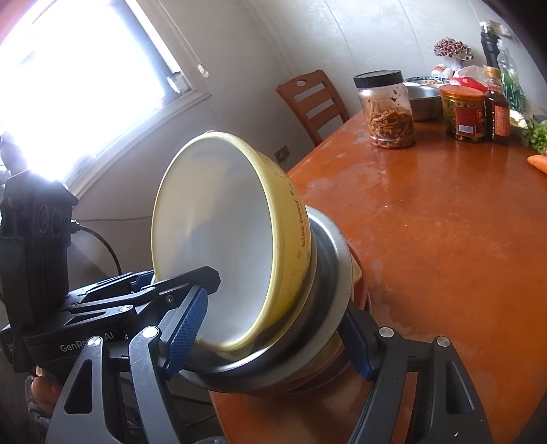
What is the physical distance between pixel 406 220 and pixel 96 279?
1059mm

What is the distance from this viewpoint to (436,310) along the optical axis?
0.127 metres

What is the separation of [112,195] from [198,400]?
2.765 ft

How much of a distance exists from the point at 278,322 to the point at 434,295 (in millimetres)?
147

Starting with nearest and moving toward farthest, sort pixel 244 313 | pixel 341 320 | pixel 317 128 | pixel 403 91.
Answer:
pixel 341 320 < pixel 244 313 < pixel 403 91 < pixel 317 128

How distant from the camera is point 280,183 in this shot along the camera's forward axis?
89 mm

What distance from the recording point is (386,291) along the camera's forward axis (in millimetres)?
165

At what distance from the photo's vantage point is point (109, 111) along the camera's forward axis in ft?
2.090

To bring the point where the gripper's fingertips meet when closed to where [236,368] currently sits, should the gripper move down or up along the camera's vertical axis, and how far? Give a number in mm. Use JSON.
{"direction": "down", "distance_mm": 30}

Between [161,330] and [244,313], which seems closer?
[161,330]

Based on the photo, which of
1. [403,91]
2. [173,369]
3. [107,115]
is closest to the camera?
[173,369]

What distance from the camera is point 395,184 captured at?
252 mm

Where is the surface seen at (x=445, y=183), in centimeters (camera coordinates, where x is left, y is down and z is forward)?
(-23.9, -6.8, 20.6)

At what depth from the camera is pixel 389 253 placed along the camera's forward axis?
7.45 inches

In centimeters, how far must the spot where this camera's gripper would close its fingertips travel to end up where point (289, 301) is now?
4.2

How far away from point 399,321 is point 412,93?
0.553 m

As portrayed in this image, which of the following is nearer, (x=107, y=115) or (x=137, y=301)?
(x=137, y=301)

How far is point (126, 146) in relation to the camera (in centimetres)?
68.3

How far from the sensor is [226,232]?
146 mm

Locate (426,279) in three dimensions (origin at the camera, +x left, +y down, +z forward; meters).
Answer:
(-0.142, 0.042, 0.150)

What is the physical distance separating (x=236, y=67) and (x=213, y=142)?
3.856 feet

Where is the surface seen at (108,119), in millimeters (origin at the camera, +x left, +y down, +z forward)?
(738, -523, 648)

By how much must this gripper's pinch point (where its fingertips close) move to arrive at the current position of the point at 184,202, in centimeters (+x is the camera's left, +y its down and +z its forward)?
(6.2, -5.9, 1.1)

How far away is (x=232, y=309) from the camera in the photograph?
0.417ft

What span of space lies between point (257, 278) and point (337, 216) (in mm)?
172

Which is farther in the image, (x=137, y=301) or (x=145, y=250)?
(x=145, y=250)

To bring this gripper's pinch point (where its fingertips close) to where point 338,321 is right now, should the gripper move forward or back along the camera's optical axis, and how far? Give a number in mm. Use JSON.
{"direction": "back", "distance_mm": 42}
